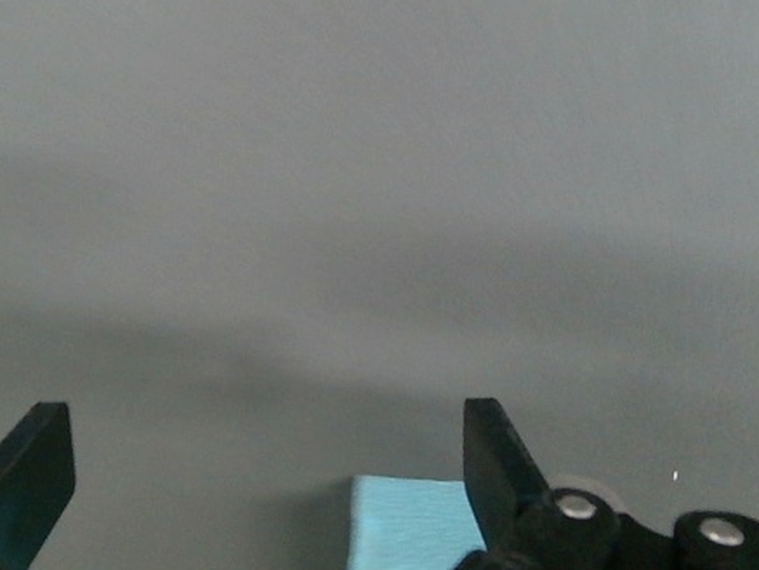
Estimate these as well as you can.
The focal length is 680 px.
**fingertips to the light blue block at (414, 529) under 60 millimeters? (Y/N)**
N

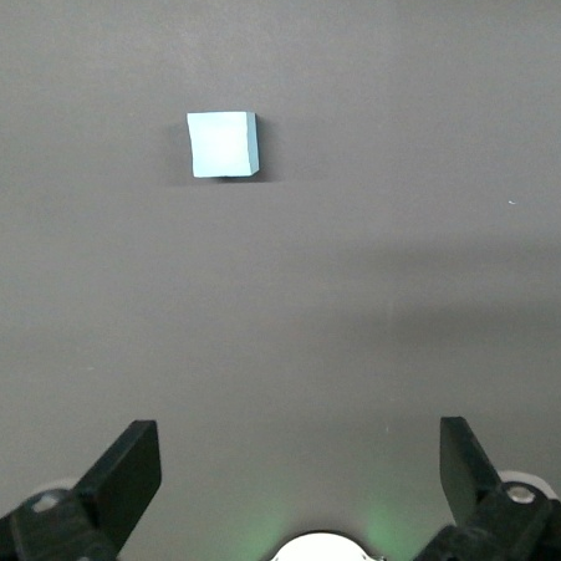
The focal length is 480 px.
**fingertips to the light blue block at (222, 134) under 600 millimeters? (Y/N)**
Y

